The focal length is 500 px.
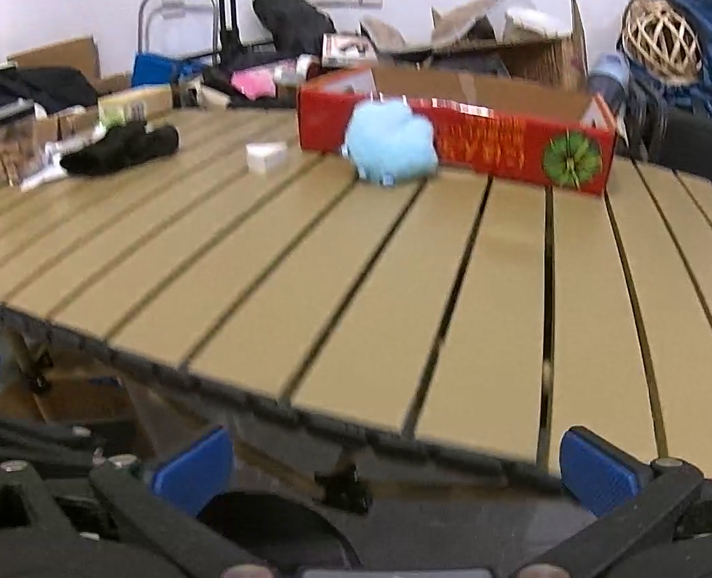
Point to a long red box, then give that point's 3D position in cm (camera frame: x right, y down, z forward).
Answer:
(492, 141), at (13.1, -14.4, 46.4)

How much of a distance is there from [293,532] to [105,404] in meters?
0.398

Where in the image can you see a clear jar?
(7, 148)

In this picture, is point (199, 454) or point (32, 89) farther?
point (32, 89)

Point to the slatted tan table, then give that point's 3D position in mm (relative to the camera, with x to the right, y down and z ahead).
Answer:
(465, 284), at (69, -3, 315)

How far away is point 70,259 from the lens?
0.349 metres

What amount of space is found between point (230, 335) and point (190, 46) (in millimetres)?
1346

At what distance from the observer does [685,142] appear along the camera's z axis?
686 mm

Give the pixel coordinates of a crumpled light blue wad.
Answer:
(392, 143)

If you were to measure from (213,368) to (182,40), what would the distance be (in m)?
1.399

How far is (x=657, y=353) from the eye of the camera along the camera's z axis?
0.253 meters

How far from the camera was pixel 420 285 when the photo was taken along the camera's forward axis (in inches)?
12.37

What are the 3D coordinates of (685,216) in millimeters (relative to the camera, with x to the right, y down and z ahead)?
(334, -79, 432)

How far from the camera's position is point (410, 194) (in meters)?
0.442

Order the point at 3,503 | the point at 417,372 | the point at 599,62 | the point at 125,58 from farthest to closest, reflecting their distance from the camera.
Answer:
the point at 125,58 > the point at 599,62 > the point at 417,372 > the point at 3,503

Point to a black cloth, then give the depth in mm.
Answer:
[121, 150], 511 mm

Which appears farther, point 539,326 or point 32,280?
point 32,280

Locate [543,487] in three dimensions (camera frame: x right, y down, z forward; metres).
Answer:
(0.077, 0.083, 0.188)

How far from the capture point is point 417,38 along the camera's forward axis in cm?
113.8

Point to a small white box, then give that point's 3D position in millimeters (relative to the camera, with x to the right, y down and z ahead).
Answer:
[266,156], at (-90, -131, 485)

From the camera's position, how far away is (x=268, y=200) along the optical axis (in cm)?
43.0

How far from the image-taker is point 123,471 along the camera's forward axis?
0.278 feet

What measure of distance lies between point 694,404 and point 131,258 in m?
0.377
